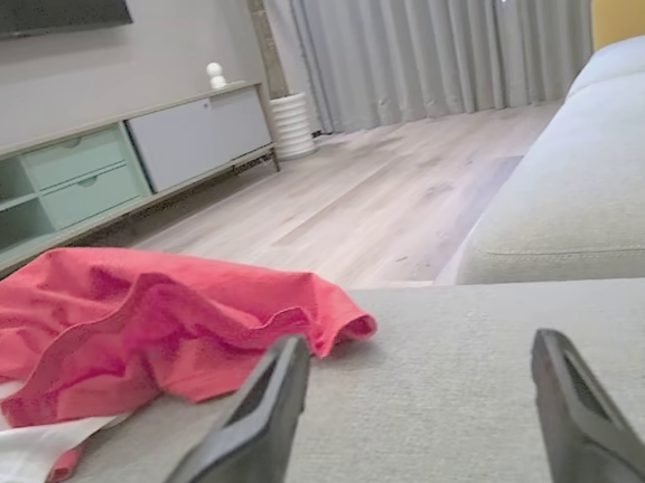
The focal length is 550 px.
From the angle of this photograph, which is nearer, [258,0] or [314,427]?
[314,427]

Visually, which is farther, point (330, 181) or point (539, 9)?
point (539, 9)

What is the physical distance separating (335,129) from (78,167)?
229.3cm

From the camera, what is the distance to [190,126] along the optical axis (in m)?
2.743

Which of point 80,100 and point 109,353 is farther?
point 80,100

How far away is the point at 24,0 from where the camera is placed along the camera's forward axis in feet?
8.063

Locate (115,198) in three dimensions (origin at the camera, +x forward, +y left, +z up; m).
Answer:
(2.401, 0.812, 0.163)

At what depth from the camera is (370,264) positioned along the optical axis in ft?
5.146

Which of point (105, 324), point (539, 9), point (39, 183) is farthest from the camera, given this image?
point (539, 9)

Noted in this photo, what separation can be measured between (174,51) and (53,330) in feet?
10.056

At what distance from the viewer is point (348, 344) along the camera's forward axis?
378 millimetres

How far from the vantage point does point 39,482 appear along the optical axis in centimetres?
31.4

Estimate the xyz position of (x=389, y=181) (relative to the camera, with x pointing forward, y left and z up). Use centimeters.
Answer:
(245.4, -29.5, 26.1)

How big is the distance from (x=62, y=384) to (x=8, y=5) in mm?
2495

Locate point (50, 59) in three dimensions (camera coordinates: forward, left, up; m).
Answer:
(2.631, 1.132, 0.759)

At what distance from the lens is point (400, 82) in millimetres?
3884

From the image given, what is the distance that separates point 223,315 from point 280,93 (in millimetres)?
3351

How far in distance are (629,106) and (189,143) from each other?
6.930ft

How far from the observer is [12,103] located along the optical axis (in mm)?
2470

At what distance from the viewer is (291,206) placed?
2449 millimetres

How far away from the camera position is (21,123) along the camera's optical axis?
248.9 cm

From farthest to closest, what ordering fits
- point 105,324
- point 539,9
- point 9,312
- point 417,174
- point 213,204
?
point 539,9
point 213,204
point 417,174
point 9,312
point 105,324

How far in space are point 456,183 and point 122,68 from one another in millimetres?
1762
